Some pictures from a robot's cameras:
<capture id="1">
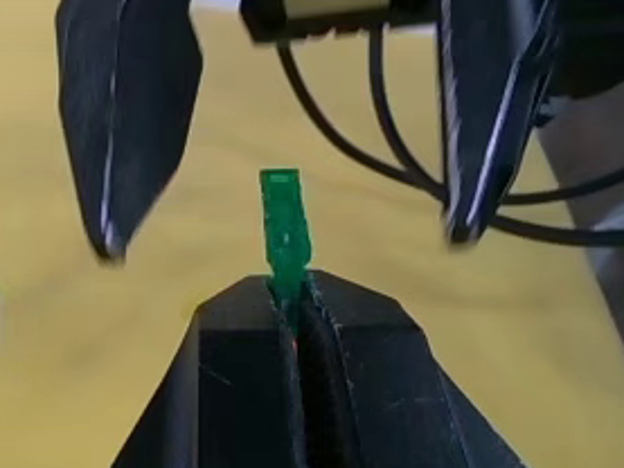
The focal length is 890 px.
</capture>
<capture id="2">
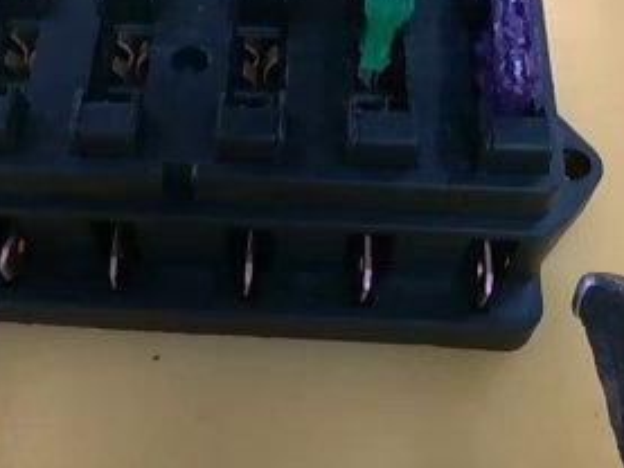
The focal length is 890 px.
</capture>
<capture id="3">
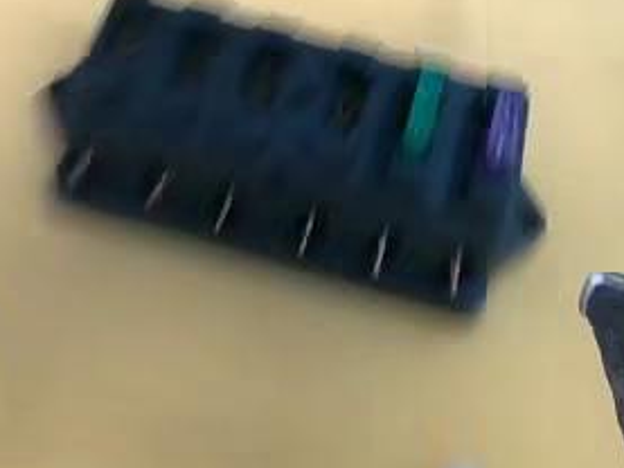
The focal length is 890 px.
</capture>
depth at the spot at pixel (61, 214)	193 mm
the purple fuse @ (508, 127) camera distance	187 mm
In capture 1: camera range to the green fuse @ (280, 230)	99 mm
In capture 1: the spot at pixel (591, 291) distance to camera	379 mm
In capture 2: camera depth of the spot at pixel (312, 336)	130 mm
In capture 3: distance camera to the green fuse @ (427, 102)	186 mm
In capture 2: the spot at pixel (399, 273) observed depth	127 mm
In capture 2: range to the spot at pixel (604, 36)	160 mm
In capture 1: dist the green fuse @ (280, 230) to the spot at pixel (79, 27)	53 mm
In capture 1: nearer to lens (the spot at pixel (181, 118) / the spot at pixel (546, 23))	the spot at pixel (546, 23)
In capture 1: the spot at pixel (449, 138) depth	116 mm
